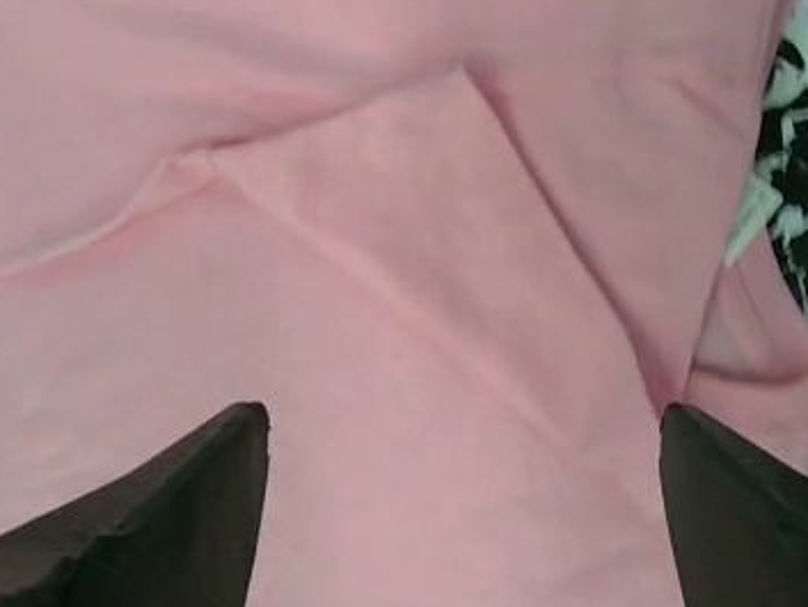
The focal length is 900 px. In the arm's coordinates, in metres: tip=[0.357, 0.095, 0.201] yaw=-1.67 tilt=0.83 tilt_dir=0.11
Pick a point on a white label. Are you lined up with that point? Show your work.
White label: pixel (761, 202)
Going straight down, the gripper lands at: (579, 331)
Error right in the picture ≈ 0.064 m
Error up in the picture ≈ 0.046 m
Picture right, in the arm's axes = (cos(yaw), sin(yaw)) = (cos(-1.67), sin(-1.67)) = (-0.099, -0.995)
Picture up, in the arm's axes = (-sin(yaw), cos(yaw)) = (0.995, -0.099)
Move = error right · picture right + error up · picture up = 0.064 · (-0.099, -0.995) + 0.046 · (0.995, -0.099) = (0.039, -0.068) m
New position = tip + move = (0.357, 0.095) + (0.039, -0.068) = (0.396, 0.027) m
Length of the move = √(0.039² + (-0.068)²) = 0.078 m
Lined up (within 0.02 m)? 0.078 ≥ 0.02, so no
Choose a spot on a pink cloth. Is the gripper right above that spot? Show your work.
Pink cloth: pixel (387, 172)
Going straight down, the gripper lands at: (579, 331)
Error right in the picture ≈ -0.072 m
Error up in the picture ≈ 0.059 m
Picture right, in the arm's axes = (cos(yaw), sin(yaw)) = (cos(-1.67), sin(-1.67)) = (-0.099, -0.995)
Picture up, in the arm's axes = (-sin(yaw), cos(yaw)) = (0.995, -0.099)
Move = error right · picture right + error up · picture up = -0.072 · (-0.099, -0.995) + 0.059 · (0.995, -0.099) = (0.066, 0.066) m
New position = tip + move = (0.357, 0.095) + (0.066, 0.066) = (0.423, 0.161) m
Length of the move = √(0.066² + 0.066²) = 0.093 m
Lined up (within 0.02 m)? 0.093 ≥ 0.02, so no
